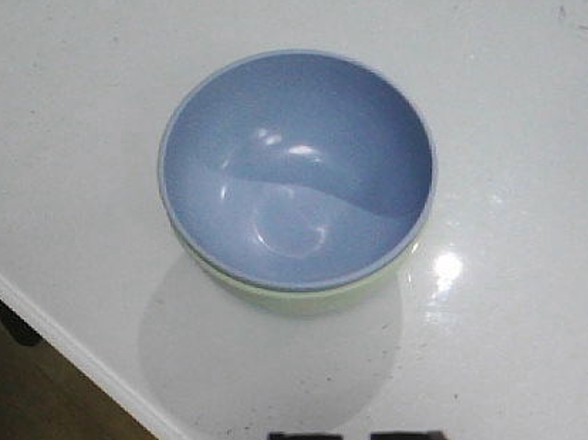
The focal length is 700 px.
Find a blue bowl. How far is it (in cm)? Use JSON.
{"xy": [296, 163], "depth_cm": 40.1}
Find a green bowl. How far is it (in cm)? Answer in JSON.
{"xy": [284, 300], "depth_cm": 32.6}
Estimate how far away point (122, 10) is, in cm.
49.9
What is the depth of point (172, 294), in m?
0.39
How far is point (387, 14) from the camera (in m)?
0.51
